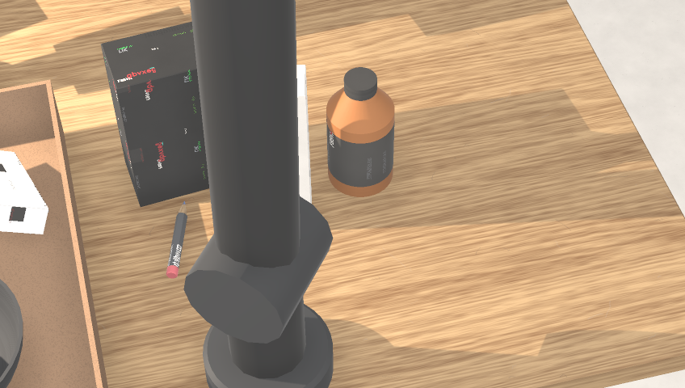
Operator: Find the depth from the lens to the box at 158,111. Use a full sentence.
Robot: Along the camera's viewing axis, the box at 158,111 is 45.0 in out.
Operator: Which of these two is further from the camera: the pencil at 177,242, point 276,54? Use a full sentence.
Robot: Of the pencil at 177,242 and point 276,54, the more remote from the camera is the pencil at 177,242.
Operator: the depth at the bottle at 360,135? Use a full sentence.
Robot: The depth at the bottle at 360,135 is 45.9 in.
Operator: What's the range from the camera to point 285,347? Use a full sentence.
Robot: Point 285,347 appears at a camera distance of 40.8 in.
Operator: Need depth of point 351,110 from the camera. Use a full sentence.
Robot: From the lens, point 351,110 is about 45.8 in away.
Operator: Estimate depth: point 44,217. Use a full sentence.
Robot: From the look of it, point 44,217 is 44.8 in from the camera.
